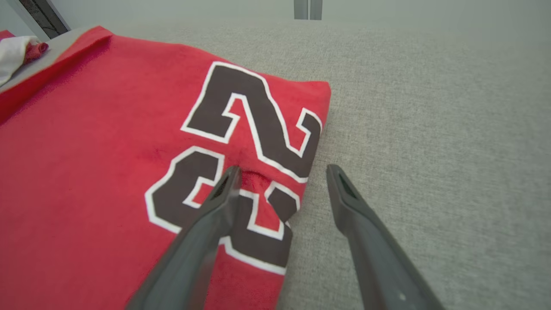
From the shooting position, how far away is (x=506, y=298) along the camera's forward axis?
0.086 metres

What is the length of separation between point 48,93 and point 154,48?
0.074 m

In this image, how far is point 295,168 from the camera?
0.344 feet

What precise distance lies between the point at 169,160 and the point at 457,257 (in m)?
0.149

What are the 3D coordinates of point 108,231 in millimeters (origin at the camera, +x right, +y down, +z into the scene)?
(-71, 33, 89)

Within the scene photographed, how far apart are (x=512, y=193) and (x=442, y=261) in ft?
0.206

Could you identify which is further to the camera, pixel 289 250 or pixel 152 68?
pixel 152 68

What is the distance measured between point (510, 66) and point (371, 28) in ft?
0.463

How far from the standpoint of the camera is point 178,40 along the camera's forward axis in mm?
273

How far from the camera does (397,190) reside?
12.0 cm

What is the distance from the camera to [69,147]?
0.370ft

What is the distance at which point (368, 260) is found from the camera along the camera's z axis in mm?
64

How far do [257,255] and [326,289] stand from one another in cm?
3.9

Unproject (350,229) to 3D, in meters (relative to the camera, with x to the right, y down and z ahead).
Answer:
(0.028, 0.028, 0.078)

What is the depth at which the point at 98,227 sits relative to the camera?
0.295ft

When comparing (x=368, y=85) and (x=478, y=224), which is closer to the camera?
(x=478, y=224)

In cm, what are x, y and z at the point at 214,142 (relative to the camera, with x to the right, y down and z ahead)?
(-3.0, -0.6, 10.4)

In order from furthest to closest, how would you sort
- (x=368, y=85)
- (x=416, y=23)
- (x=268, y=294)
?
(x=416, y=23), (x=368, y=85), (x=268, y=294)

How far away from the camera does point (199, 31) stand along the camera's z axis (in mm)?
288

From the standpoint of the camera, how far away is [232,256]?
0.086 meters

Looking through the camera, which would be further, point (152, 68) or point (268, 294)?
point (152, 68)

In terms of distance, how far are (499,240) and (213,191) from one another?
0.461ft

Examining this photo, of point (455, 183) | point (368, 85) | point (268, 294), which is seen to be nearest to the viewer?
point (268, 294)
